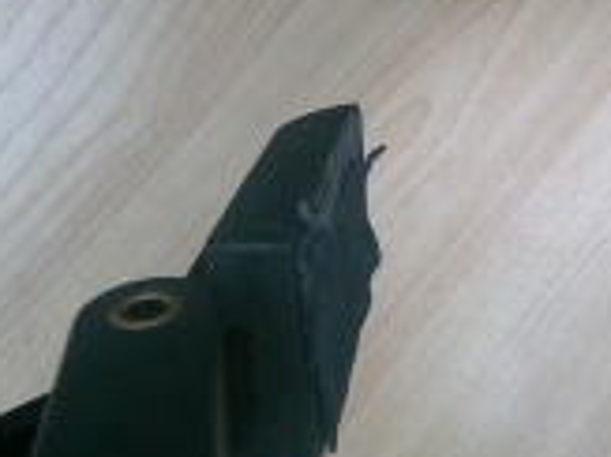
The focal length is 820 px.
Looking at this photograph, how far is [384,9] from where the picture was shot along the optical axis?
0.251m

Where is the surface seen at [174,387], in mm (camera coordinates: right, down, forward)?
(-10, 13, 70)

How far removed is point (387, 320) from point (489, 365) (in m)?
0.036

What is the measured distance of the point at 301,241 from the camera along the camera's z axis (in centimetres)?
8.3

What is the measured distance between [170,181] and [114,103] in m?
0.028

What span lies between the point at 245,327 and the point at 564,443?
20.8cm

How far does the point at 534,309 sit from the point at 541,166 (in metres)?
0.046

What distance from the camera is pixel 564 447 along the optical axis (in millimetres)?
262

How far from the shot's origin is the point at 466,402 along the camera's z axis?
0.260m

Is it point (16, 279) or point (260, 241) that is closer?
point (260, 241)

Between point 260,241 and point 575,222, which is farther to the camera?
point 575,222

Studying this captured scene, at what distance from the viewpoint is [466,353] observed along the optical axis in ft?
0.849

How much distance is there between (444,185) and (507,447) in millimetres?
88

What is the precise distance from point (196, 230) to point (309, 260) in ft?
0.571

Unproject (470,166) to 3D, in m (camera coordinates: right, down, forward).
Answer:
(0.053, -0.020, 0.255)

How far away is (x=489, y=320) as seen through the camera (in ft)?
0.846

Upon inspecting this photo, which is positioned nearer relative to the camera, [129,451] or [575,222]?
[129,451]

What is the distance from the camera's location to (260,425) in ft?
0.294

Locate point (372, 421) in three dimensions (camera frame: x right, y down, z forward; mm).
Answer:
(22, 60, 260)

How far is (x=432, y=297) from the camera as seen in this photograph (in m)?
0.257

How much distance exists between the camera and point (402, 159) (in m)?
0.254
